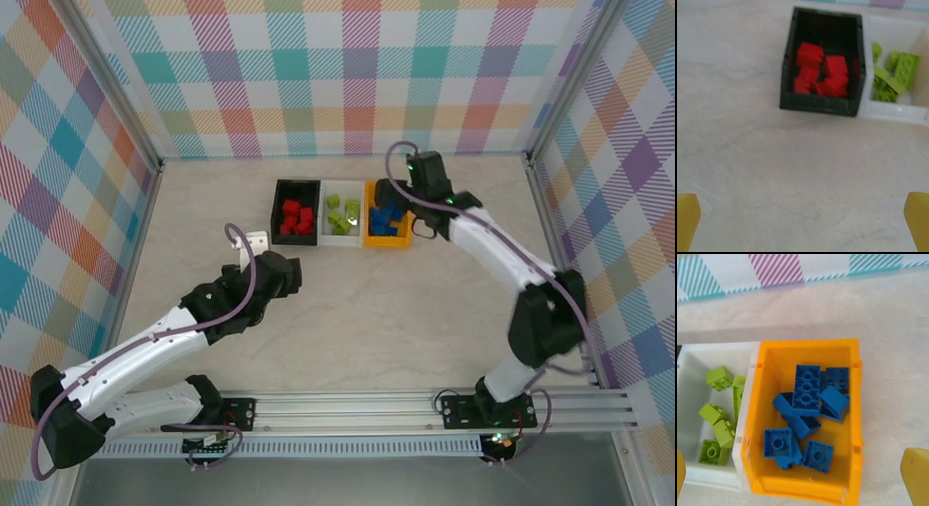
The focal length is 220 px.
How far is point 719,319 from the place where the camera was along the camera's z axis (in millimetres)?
411

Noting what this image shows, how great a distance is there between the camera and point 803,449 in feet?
0.94

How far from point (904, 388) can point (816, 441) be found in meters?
0.14

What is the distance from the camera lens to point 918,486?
0.279ft

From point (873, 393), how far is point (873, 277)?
0.21m

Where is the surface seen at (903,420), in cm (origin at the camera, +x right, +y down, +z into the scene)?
(12.7, 5.1, 28.4)

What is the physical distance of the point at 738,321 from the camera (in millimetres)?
401

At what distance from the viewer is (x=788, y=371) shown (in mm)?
317

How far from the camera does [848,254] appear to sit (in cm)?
37.4

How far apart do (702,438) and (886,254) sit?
42.2cm

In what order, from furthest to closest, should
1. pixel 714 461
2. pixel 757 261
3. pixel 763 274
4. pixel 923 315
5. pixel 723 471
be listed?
pixel 763 274 → pixel 757 261 → pixel 923 315 → pixel 714 461 → pixel 723 471

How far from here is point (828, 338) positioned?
35.1 cm

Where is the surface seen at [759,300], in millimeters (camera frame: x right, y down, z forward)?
(-82, -151, 410)

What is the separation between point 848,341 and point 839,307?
0.456ft

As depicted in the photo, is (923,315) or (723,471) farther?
(923,315)

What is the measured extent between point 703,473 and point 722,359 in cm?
15.2

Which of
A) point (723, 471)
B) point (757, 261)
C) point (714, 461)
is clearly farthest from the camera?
point (757, 261)

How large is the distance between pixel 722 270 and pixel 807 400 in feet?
1.03

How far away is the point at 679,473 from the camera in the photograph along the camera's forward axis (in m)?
0.09

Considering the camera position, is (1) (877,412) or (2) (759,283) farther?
(2) (759,283)

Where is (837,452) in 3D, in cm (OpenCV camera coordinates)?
(4.3, 9.2, 27.9)

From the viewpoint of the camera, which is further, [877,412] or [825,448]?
[877,412]

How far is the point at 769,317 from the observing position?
390 millimetres
